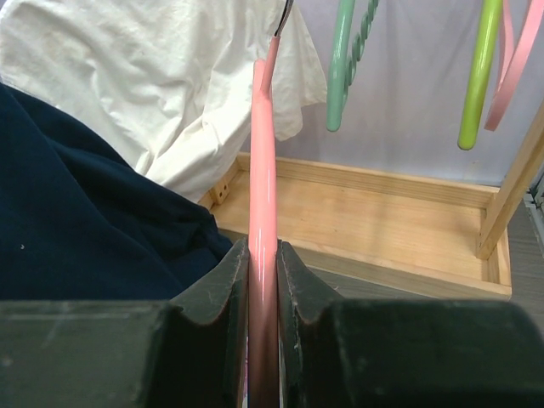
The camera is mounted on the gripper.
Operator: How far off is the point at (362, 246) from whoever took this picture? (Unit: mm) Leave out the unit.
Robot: 611
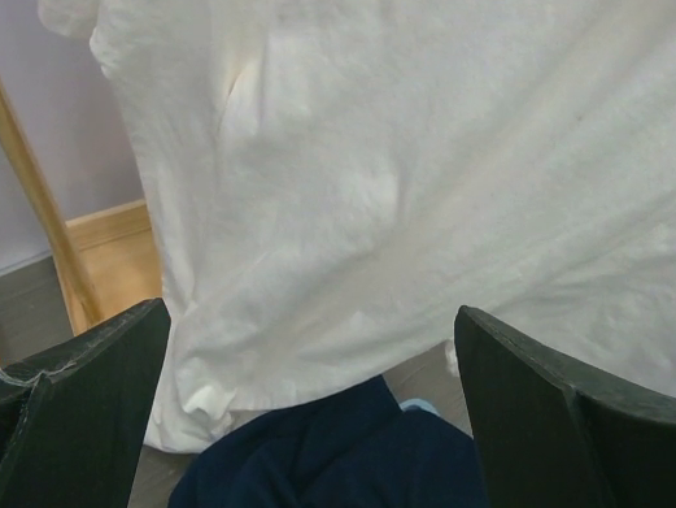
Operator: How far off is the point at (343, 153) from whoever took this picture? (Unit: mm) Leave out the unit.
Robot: 268
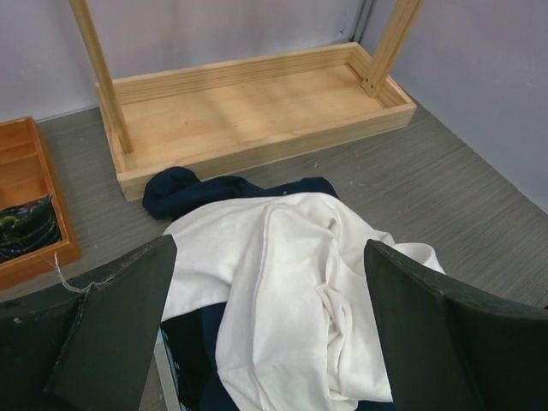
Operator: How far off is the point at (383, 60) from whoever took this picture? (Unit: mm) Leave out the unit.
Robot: 675
